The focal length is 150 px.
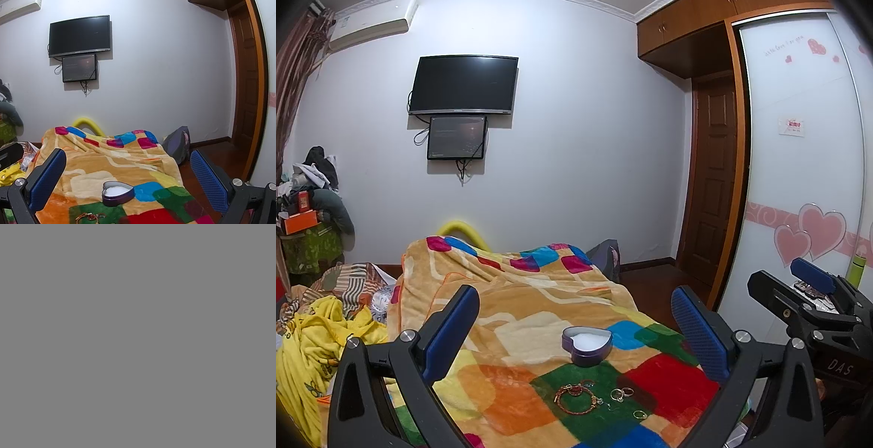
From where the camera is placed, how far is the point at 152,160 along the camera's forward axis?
0.709 metres

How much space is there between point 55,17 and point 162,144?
2.037m

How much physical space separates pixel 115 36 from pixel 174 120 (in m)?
1.215

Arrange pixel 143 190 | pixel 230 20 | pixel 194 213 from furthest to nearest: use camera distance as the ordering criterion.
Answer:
1. pixel 230 20
2. pixel 143 190
3. pixel 194 213

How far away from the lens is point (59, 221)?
0.248 metres

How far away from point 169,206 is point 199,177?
334 mm

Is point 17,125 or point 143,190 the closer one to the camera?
point 143,190

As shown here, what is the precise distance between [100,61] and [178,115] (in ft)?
3.664

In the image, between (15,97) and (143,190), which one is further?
(15,97)

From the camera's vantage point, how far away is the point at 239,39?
1490mm

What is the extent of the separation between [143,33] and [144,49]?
8.04 inches

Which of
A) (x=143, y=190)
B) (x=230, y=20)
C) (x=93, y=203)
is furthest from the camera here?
(x=230, y=20)

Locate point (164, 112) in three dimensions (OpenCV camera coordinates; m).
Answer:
(0.311, 0.000, 1.749)

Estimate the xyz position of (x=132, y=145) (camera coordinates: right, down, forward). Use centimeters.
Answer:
(-3.1, 21.3, 94.1)

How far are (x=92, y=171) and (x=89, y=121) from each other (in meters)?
1.154

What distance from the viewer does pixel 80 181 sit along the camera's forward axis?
1.541 ft

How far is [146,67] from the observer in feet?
5.298

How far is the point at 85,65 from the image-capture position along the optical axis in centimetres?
144.5

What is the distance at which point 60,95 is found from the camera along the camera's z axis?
1534 millimetres

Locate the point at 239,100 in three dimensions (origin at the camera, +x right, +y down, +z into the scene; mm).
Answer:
(1431, -150, 1713)

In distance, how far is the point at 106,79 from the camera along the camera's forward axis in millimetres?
1581

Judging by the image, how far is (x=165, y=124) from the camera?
5.852 feet

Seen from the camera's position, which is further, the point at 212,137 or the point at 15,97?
the point at 212,137
